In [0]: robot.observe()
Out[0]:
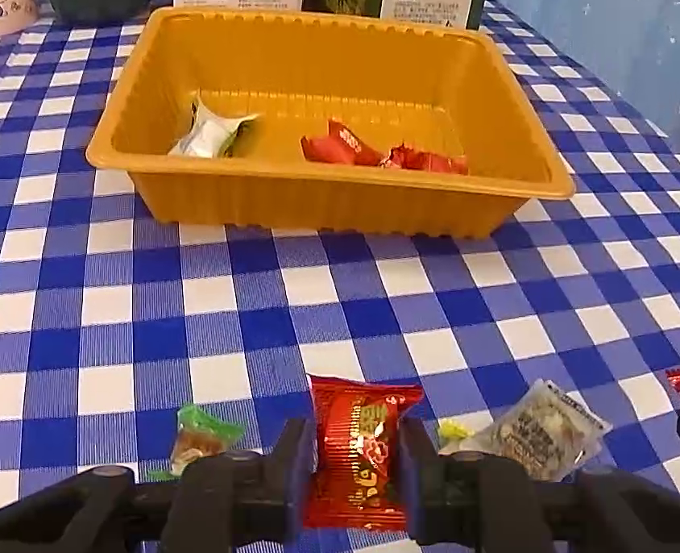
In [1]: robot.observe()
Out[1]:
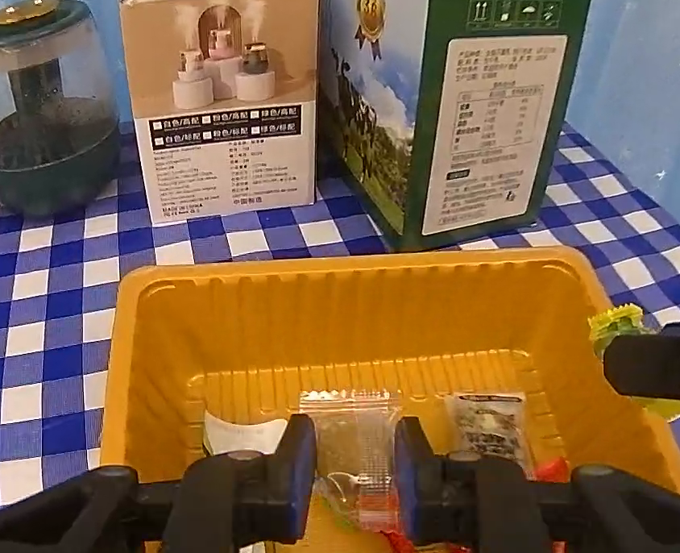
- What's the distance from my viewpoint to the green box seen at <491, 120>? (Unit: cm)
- Approx. 38.5 cm
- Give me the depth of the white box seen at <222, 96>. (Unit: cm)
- Approx. 40.3 cm
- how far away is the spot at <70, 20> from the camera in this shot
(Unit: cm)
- Approx. 38.5 cm
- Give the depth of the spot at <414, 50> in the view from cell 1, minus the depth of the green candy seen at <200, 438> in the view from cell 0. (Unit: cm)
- 9.7 cm
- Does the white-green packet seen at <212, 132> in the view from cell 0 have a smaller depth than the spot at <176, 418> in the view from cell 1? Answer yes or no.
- No
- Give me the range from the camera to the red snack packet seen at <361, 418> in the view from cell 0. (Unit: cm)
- Approx. 14.3 cm
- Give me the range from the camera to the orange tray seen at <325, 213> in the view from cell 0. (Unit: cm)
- Approx. 34.9 cm
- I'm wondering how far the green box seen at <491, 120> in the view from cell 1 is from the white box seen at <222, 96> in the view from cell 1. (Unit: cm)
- Approx. 18.5 cm
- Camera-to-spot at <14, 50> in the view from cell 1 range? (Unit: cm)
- Approx. 37.3 cm
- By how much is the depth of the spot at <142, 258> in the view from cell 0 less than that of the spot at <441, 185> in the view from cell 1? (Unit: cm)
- 7.5 cm
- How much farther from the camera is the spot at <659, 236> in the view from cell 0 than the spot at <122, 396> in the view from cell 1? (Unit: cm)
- 14.6 cm
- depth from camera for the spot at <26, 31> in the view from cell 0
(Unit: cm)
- Approx. 54.9 cm
